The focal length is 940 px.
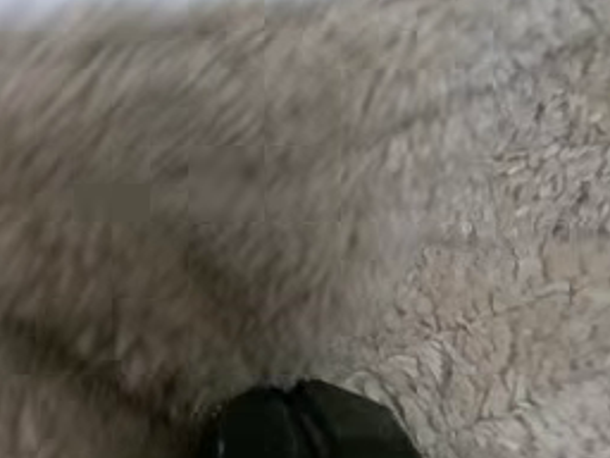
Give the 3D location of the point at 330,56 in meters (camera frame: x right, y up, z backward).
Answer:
(0.002, 0.016, -0.093)

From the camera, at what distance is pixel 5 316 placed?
73mm

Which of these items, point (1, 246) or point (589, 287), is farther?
point (589, 287)

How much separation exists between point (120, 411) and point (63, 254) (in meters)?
0.014

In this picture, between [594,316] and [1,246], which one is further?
[594,316]

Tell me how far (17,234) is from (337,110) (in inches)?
1.33

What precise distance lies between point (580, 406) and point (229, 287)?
3.8 centimetres

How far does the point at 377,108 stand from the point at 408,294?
0.061 feet

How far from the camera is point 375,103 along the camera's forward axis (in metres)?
0.095

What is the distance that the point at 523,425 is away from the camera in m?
0.096

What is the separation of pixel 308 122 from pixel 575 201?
3.2 cm

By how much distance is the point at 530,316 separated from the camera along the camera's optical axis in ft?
0.325

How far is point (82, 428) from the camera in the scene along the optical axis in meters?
0.073

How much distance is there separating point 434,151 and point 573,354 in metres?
0.025

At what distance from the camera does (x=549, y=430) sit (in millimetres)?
96

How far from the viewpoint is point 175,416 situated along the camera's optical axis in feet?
0.271

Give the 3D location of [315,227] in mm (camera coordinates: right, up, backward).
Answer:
(1, 0, -91)

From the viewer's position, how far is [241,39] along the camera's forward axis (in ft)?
0.287

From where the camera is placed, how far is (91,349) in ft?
0.255

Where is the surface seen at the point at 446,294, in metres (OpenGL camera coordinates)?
(0.014, -0.007, -0.097)
